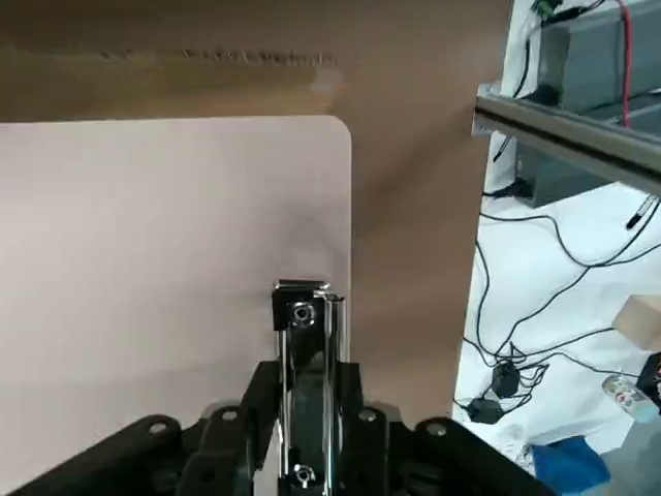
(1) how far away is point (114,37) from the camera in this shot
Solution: 43.6 centimetres.
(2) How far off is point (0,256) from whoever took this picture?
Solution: 15.4 centimetres.
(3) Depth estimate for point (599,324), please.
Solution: 98.0 centimetres.
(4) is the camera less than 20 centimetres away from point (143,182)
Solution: Yes.
